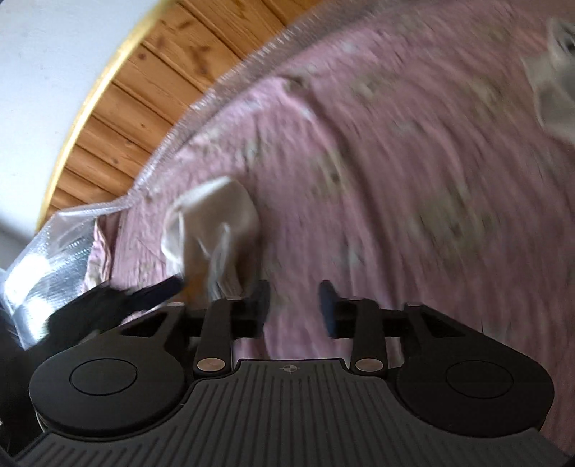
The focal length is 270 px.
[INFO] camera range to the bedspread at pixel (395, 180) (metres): 0.207
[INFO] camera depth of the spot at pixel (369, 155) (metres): 0.233
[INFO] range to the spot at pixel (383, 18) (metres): 0.260
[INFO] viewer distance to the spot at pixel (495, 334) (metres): 0.119
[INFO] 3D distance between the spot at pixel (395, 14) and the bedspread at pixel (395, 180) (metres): 0.261
